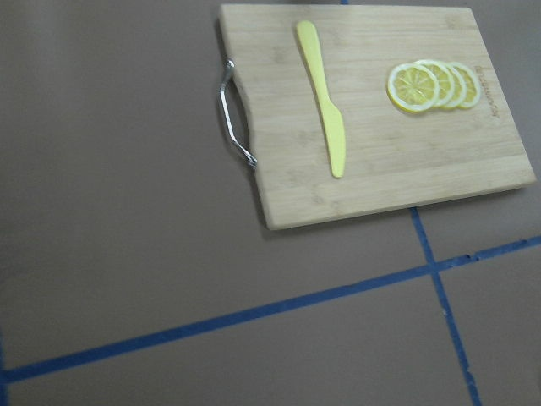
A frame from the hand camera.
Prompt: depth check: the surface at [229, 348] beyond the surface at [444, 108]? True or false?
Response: false

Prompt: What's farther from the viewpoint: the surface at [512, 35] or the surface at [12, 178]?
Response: the surface at [512, 35]

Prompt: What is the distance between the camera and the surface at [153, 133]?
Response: 390 mm

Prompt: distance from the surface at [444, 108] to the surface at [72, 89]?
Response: 403 mm

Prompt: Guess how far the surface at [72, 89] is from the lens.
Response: 381 mm

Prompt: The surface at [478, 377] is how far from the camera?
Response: 405 mm

